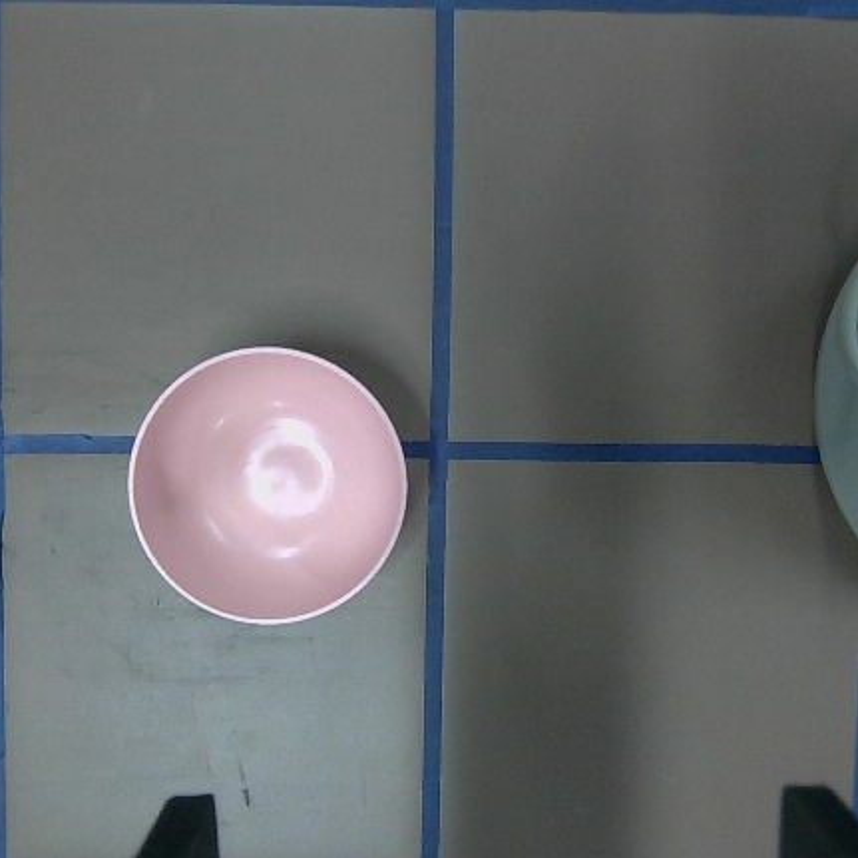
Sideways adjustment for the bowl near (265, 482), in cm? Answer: 9.5 to the left
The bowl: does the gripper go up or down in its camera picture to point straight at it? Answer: up
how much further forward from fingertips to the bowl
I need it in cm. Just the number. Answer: 33.8
